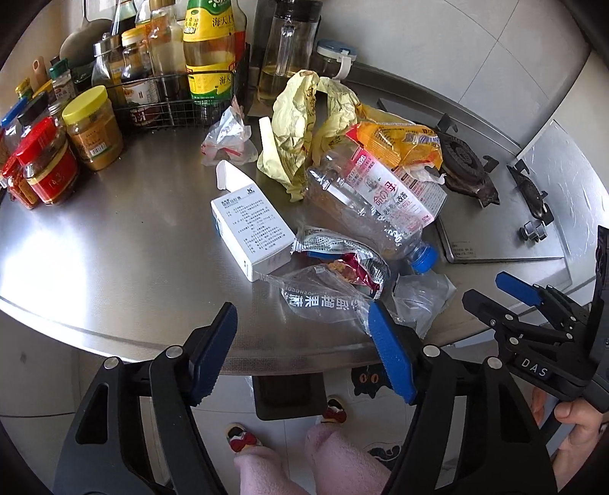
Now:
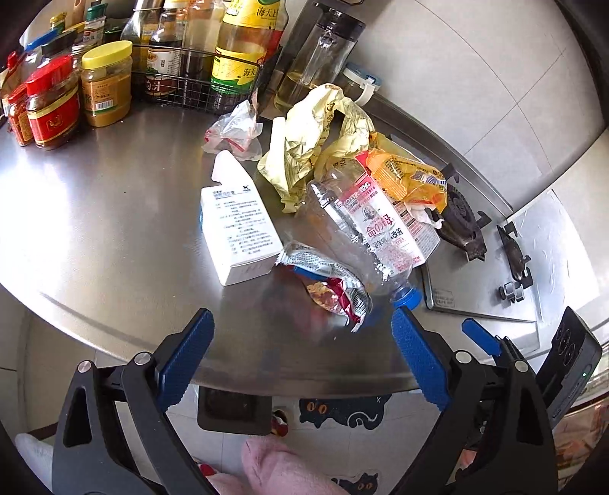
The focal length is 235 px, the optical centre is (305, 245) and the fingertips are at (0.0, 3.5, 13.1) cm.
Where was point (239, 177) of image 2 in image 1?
[242, 182]
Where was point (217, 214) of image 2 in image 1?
[229, 221]
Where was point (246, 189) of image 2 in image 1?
[250, 192]
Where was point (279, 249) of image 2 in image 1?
[292, 239]
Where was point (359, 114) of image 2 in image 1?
[341, 90]
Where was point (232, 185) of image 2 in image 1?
[237, 191]
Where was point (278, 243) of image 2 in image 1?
[290, 233]
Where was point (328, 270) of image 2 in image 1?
[339, 248]
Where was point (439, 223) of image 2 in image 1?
[442, 178]
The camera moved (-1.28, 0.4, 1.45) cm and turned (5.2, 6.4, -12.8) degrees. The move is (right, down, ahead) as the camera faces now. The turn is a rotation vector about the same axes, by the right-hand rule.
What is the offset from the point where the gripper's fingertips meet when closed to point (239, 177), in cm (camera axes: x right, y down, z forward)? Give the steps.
In image 1: (242, 182)
Lens distortion: too large to triangulate
Depth by eye ≈ 19.0 cm
Right of the camera ≈ -5.6 cm
Down from the camera ≈ -5.8 cm
Offset = (right, down, depth) - fingertips = (-5.6, -5.8, 19.0) - (0.0, 3.5, 13.1) = (-5.6, -9.3, 5.9) cm
Between the fingers? no
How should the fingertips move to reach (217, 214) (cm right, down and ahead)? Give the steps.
In image 1: (229, 221)
Lens distortion: too large to triangulate
Depth by eye ≈ 16.1 cm
Right of the camera ≈ -6.4 cm
Down from the camera ≈ -2.2 cm
Offset = (right, down, depth) - fingertips = (-6.4, -2.2, 16.1) - (0.0, 3.5, 13.1) = (-6.4, -5.7, 3.0) cm
Between the fingers? no
